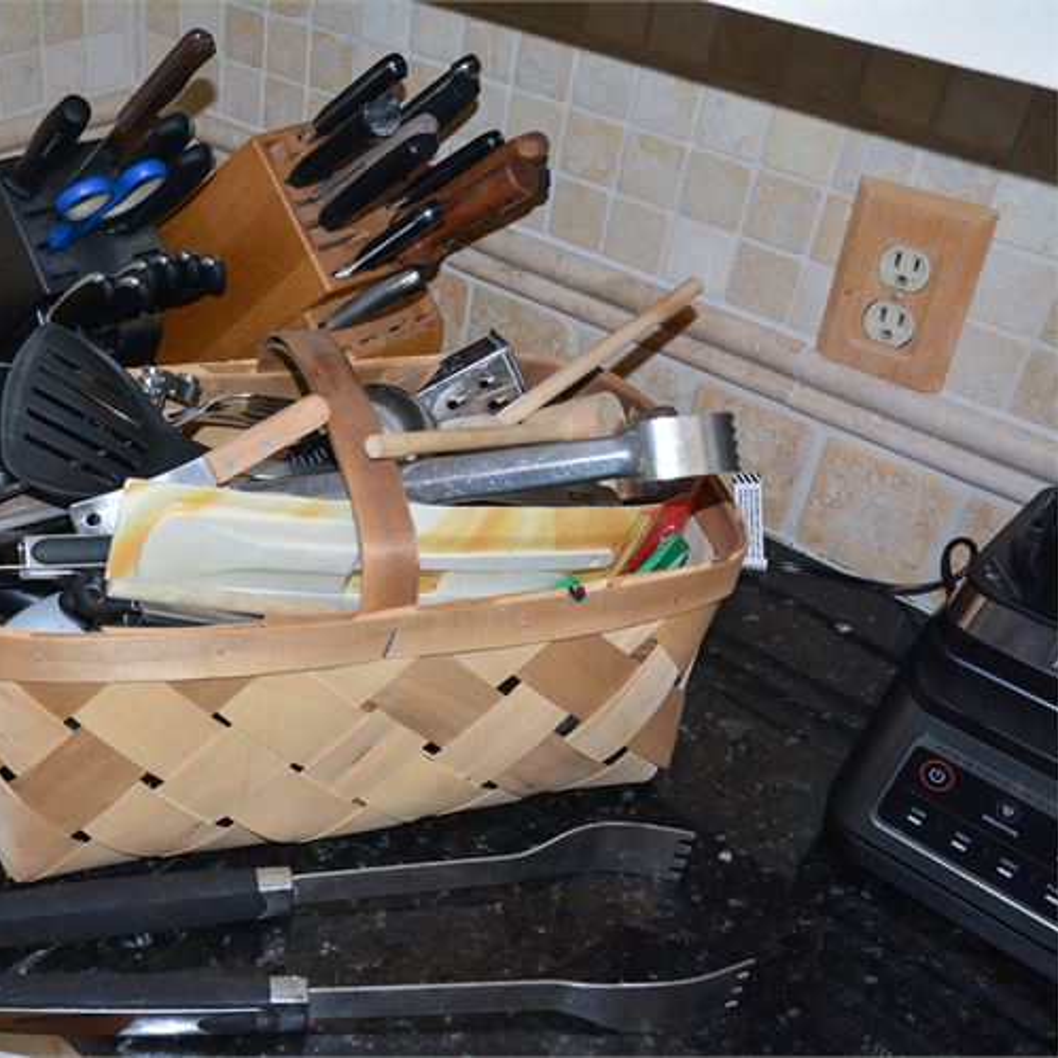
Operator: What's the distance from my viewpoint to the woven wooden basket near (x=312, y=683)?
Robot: The range from the camera to the woven wooden basket near (x=312, y=683) is 95 centimetres.
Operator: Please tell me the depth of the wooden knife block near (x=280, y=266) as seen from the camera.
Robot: Seen from the camera, the wooden knife block near (x=280, y=266) lies at a depth of 126 centimetres.
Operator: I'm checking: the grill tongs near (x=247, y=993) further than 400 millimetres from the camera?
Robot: yes
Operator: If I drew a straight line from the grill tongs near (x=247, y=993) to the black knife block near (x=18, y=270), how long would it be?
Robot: The distance separating the grill tongs near (x=247, y=993) and the black knife block near (x=18, y=270) is roughly 52 centimetres.
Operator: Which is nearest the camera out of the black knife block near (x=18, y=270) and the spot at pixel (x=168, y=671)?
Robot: Looking at the black knife block near (x=18, y=270) and the spot at pixel (x=168, y=671), what sits nearer the lens is the spot at pixel (x=168, y=671).
